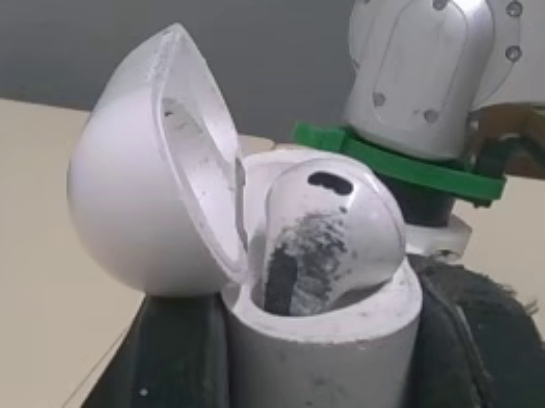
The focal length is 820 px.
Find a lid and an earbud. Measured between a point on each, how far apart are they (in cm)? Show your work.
Lid: at (157, 165), depth ≈ 7.4 cm
Earbud: at (333, 217), depth ≈ 8.6 cm
Difference across the image ≈ 1.8 cm
Depth difference = 8.6 − 7.4 = 1.2 cm
Total distance = √(difference across the image² + depth difference²) = √(1.8² + 1.2²) = 2.2 cm
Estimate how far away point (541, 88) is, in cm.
25.3
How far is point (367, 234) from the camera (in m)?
0.084
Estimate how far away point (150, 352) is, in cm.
7.3
